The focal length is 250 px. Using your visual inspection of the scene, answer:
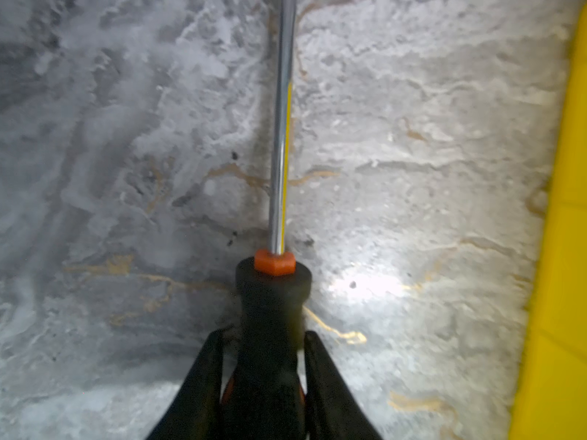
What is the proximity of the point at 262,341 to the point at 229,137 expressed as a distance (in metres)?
0.063

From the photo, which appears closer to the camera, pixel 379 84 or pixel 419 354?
pixel 379 84

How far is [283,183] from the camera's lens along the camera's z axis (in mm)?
82

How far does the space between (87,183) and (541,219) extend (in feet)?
0.544

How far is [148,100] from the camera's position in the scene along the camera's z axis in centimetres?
7.5

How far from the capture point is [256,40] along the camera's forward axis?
0.076 m

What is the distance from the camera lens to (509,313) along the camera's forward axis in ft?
0.360

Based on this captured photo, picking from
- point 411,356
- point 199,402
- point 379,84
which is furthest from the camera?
point 411,356

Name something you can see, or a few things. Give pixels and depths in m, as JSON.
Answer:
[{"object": "slim screwdriver", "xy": [273, 296], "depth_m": 0.075}, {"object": "grey marbled bench", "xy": [72, 190], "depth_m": 0.078}]

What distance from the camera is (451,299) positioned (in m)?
0.105

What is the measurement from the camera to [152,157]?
7.9 centimetres

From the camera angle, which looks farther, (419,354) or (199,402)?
(419,354)

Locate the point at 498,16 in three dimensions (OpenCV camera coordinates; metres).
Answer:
(0.066, -0.062, 0.085)

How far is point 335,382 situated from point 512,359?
91 millimetres

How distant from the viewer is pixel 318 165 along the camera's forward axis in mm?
88

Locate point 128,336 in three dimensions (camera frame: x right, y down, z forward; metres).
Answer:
(-0.065, 0.043, 0.092)

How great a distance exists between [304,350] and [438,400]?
0.220 ft

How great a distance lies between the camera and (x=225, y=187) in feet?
0.278
